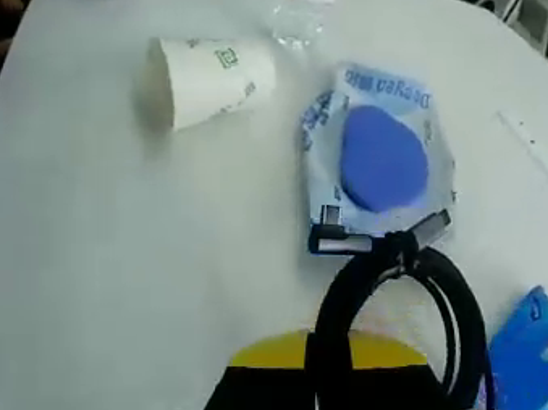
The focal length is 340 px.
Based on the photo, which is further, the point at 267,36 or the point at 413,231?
the point at 267,36

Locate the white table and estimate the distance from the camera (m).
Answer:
(130, 273), 0.178 m

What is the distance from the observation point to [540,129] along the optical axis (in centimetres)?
39.0

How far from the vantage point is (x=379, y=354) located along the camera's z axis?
8.8 centimetres

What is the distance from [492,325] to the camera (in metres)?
0.196

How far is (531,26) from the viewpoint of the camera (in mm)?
1531

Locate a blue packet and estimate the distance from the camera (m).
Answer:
(542, 362), 0.161 m

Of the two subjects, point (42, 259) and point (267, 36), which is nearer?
point (42, 259)

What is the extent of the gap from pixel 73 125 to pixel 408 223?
25.9 cm

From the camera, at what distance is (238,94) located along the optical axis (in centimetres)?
23.0

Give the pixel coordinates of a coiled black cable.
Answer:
(396, 281)

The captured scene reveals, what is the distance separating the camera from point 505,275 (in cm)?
22.4

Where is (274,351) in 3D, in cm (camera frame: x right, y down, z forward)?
(-0.1, 4.3, 9.4)

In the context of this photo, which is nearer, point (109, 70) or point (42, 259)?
point (42, 259)

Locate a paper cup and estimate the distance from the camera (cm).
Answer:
(202, 76), 20.7 cm

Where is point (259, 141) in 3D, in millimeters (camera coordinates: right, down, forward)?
(-11, -48, 254)

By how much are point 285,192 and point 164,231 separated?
0.278 ft

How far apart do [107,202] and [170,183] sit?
4.4 cm

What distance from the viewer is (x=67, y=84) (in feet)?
0.818

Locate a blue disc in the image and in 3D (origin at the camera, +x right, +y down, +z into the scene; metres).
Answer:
(372,152), at (0.075, -0.040, 0.253)

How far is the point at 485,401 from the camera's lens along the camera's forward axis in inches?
5.74

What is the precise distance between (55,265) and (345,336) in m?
0.164
